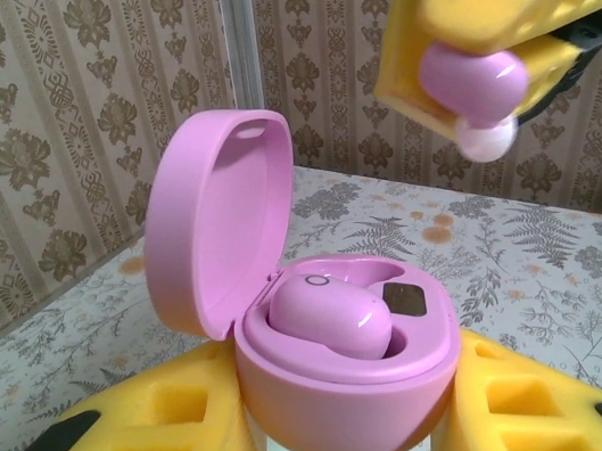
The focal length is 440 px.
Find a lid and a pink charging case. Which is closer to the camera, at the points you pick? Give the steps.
Lid: at (221, 199), depth ≈ 8.6 cm
Pink charging case: at (335, 408), depth ≈ 6.1 cm
Comparison: 6.1 < 8.6
Closer to the camera: pink charging case
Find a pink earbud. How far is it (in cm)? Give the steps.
Location: (335, 313)
Edges: (274, 294), (390, 333)
Apparent span = √((390 − 274)² + (333 − 294)²) = 122 px
Real span ≈ 2.0 cm
Distance from the camera = focal length × real span ÷ apparent span = 440 × 2.0 ÷ 122 = 7.2 cm
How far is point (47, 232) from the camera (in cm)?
55.3
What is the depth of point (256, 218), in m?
0.103
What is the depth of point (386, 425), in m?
0.063
